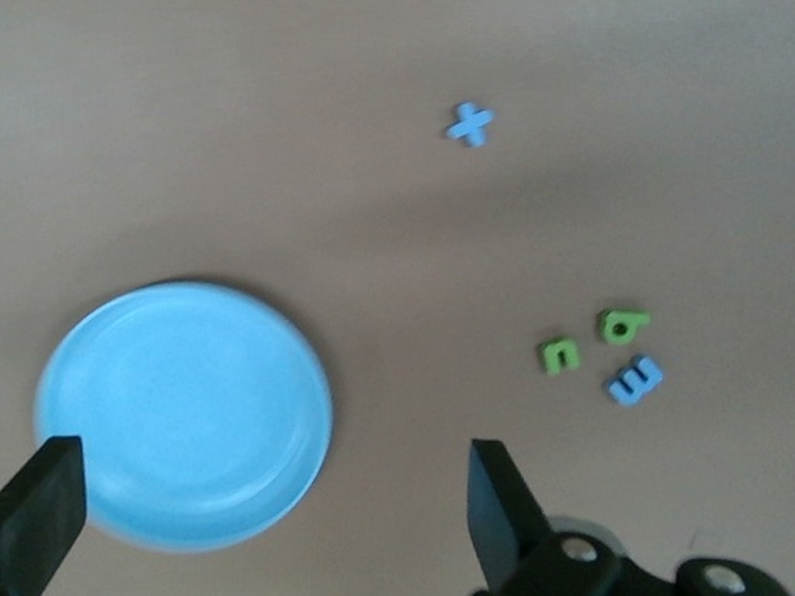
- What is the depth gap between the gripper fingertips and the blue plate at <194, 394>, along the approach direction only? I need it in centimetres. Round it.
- In the gripper's forward direction, the gap from the tips to the blue plate at <194, 394> measures 30 cm.
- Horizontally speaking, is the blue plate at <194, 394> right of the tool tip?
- No
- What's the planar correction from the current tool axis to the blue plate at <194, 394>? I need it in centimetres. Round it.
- To center the blue plate at <194, 394> on the tool axis, the gripper moves 8 cm to the left and 8 cm down.
